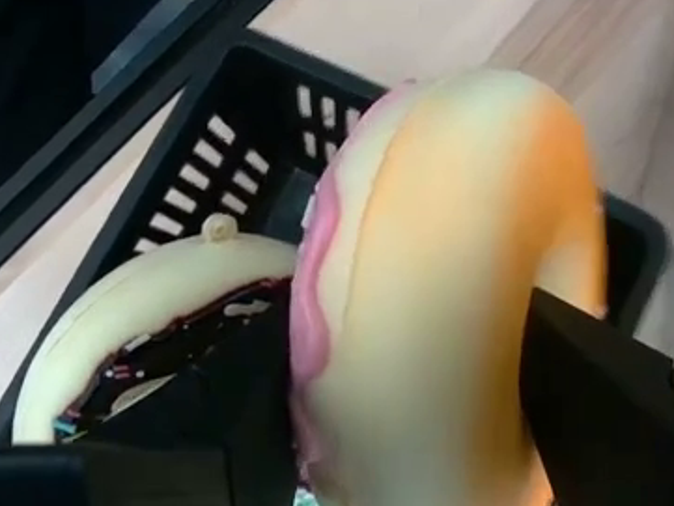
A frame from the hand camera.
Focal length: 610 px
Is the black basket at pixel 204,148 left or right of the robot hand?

left

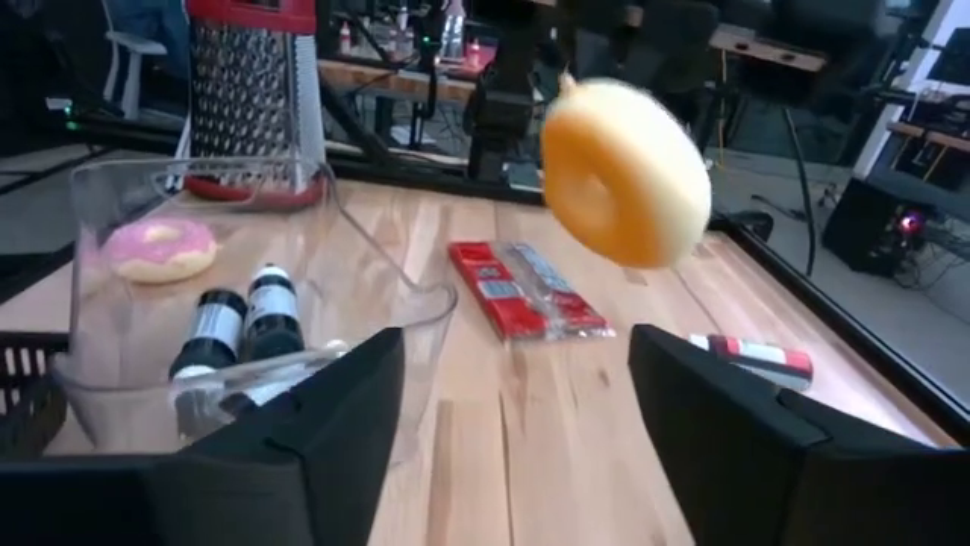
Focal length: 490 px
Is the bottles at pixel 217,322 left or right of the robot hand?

left

